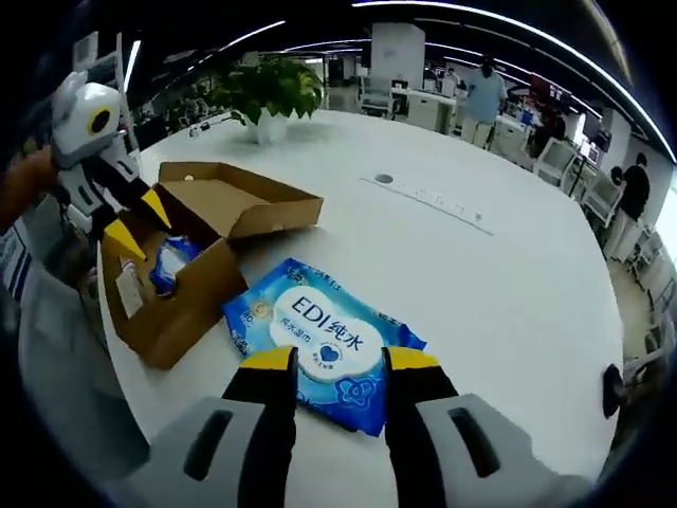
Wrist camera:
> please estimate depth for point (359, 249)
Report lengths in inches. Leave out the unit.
12.2
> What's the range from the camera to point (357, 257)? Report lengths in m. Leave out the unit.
0.300
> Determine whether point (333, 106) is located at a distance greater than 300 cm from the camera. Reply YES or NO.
YES.
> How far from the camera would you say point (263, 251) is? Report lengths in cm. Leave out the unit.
30.8
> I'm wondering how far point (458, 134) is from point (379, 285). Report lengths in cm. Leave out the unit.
293.2
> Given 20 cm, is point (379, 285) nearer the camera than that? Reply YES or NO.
NO.
